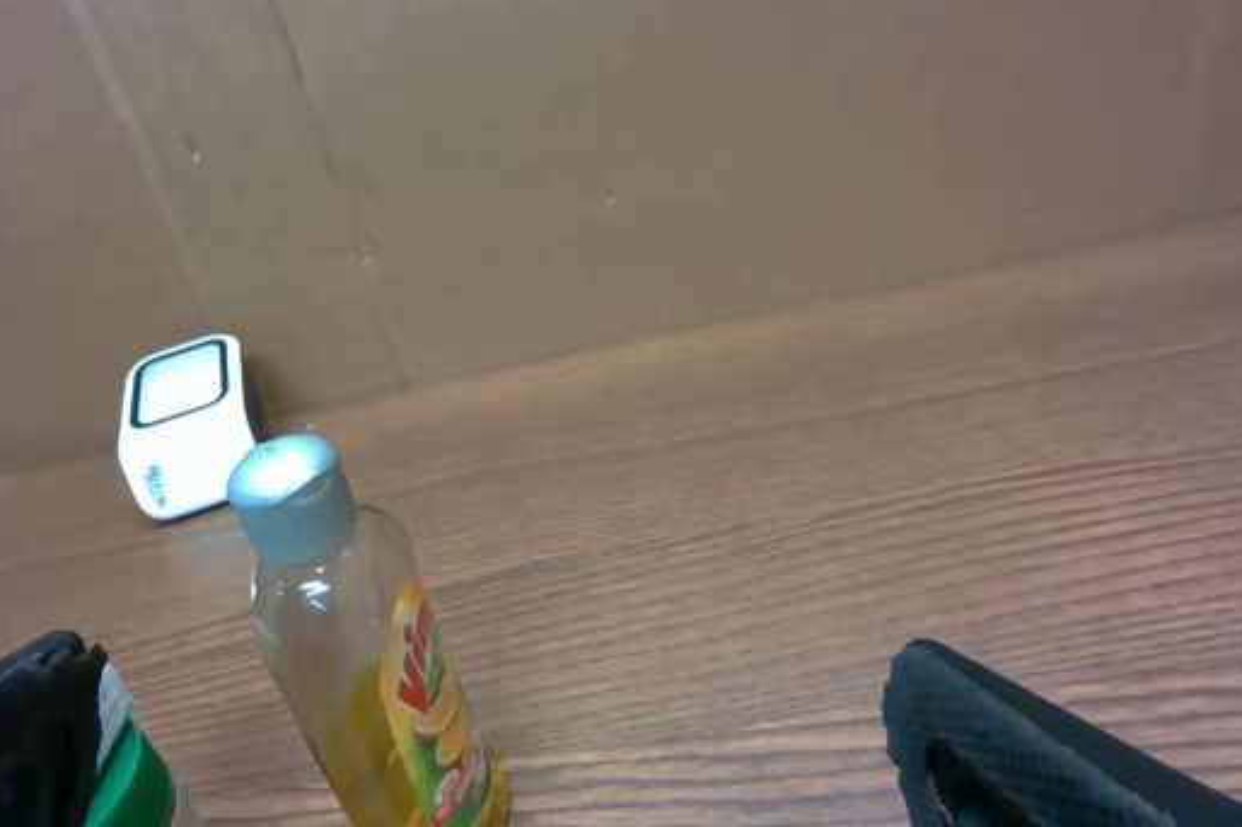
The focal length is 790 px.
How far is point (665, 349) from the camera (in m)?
0.597
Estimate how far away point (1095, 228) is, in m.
0.565
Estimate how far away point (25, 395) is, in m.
0.697
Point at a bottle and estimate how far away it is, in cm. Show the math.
Pixel: (356, 656)
Edges: (273, 679), (432, 614)
Size in pixels = sqrt((432 - 273)^2 + (679 - 614)^2) = 172 px
True size: about 4.9 cm
Depth = focal length * true size / size in pixels = 790 * 4.9 / 172 = 22.5 cm
